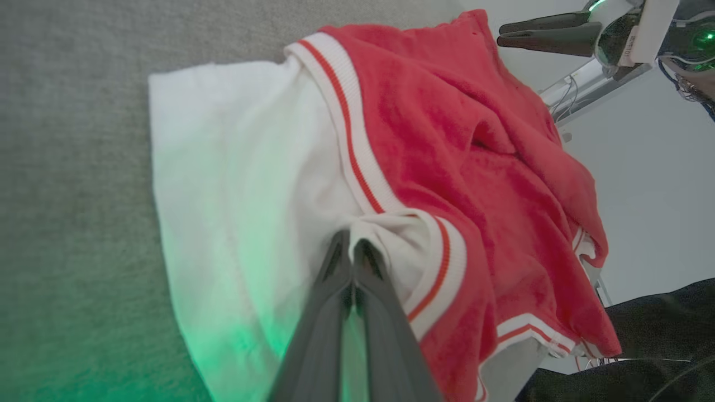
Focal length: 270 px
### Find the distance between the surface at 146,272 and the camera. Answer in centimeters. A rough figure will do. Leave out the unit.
8

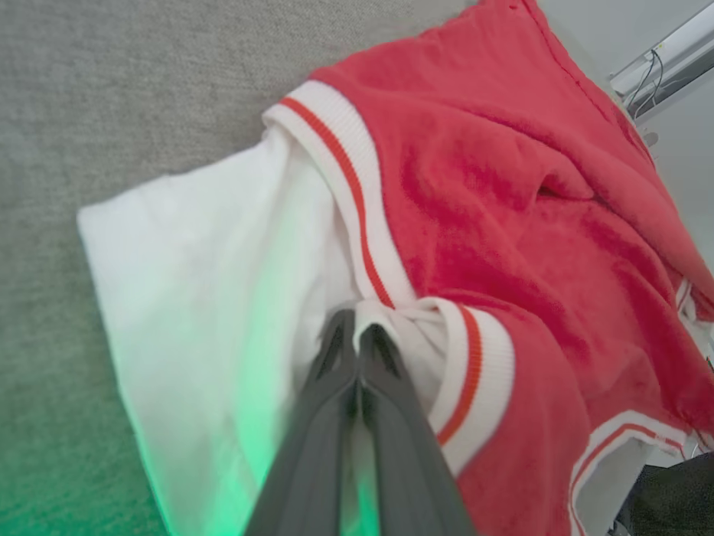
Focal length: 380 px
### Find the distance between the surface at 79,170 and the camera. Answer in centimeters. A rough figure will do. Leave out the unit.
9

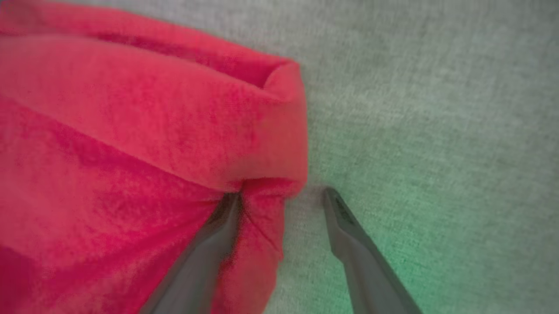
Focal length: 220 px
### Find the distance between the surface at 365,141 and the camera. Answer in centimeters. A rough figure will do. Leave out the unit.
8

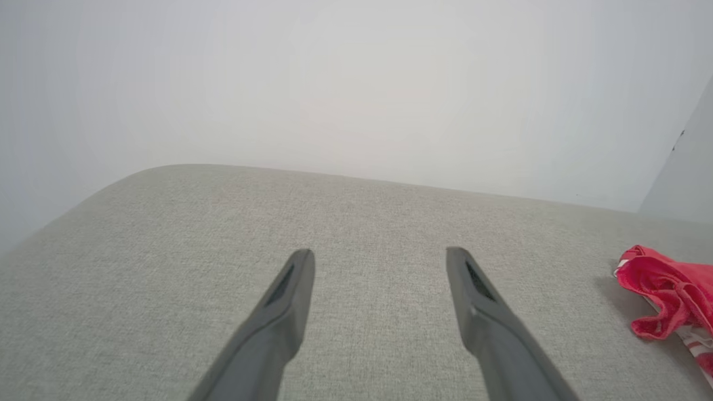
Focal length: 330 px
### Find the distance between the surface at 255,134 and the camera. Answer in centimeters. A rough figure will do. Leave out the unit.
69

